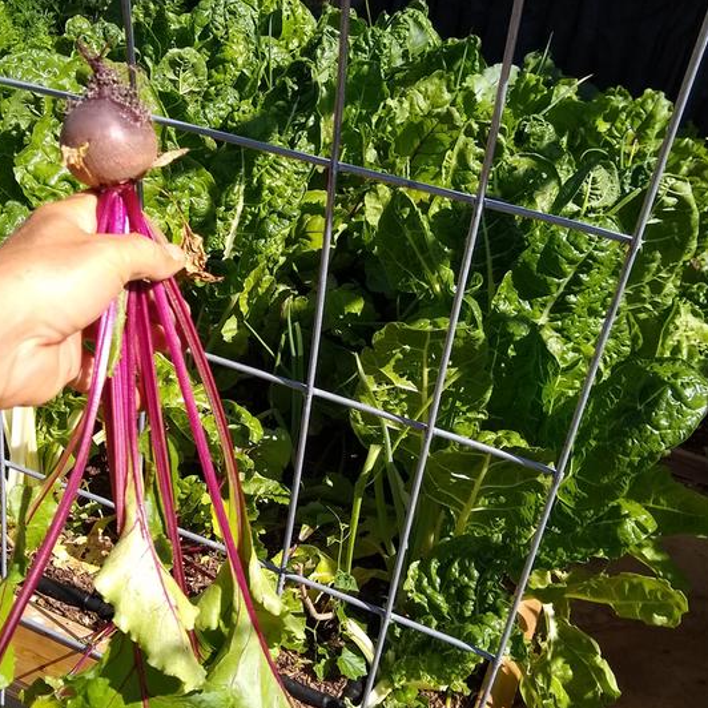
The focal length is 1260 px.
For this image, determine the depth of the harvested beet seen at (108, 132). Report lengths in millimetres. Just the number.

678

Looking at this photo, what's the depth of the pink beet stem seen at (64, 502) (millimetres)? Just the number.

717

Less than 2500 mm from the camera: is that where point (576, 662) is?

Yes

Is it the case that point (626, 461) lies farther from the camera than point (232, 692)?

Yes

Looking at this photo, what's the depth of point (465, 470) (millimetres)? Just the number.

1016

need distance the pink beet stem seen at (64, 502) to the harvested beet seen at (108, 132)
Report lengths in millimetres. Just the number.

210

